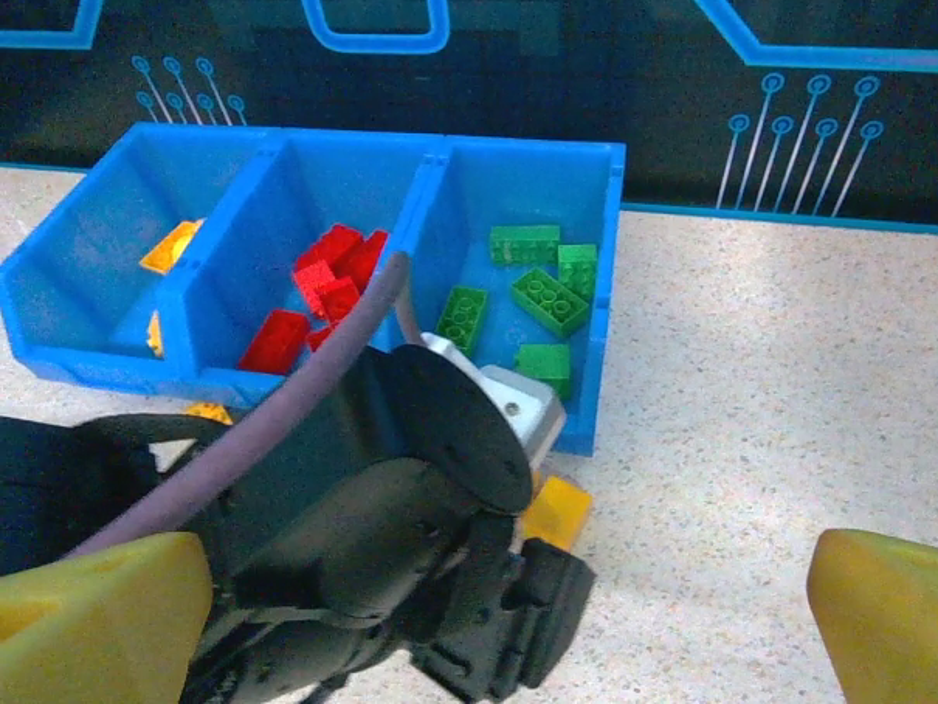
> If I'm looking into the lens and want the red lego at pixel (x=273, y=351) moved next to the yellow lego at pixel (x=555, y=517), do I move it to my right or left?
left
> In 'from the camera, the red lego at pixel (x=273, y=351) is on the ___ of the yellow lego at pixel (x=555, y=517)', which option is correct, left or right?
left
